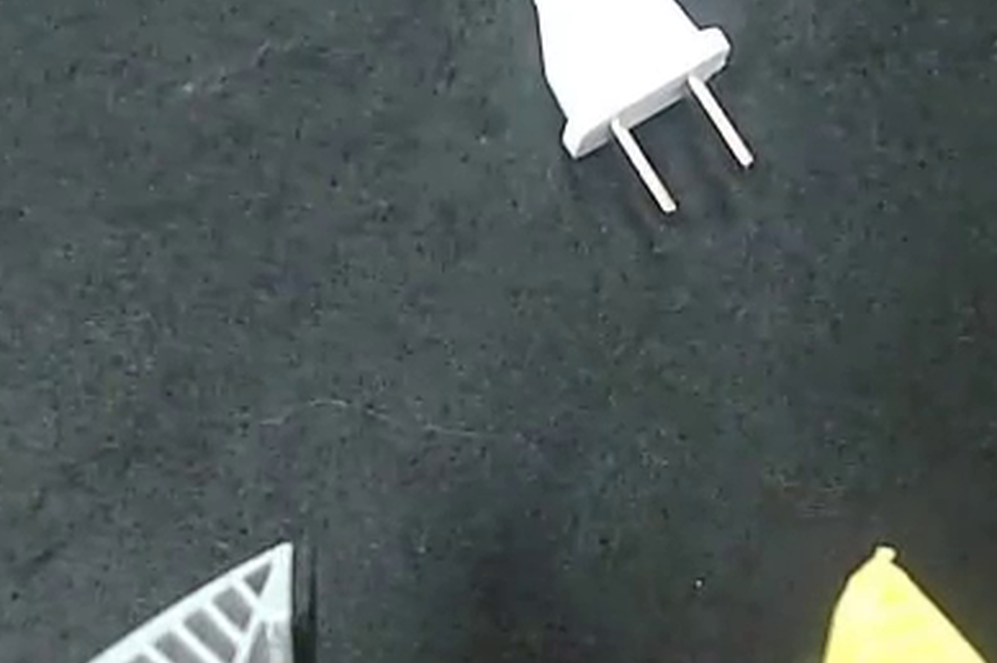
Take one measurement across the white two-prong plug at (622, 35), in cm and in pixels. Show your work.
Actual span ≈ 2.0 cm
Endpoints: (545, 61), (687, 15)
Span in pixels = √((687 − 545)² + (61 − 15)²) = 149 px
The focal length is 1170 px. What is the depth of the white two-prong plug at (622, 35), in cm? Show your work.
Distance from the camera = focal length × actual span / span in pixels = 1170 × 2.0 / 149 = 15.7 cm
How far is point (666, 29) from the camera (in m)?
0.163
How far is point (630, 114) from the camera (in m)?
0.166
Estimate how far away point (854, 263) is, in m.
0.171
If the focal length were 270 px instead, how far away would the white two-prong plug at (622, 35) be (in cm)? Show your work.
Distance from the camera = focal length × actual span / span in pixels = 270 × 2.0 / 149 = 3.6 cm
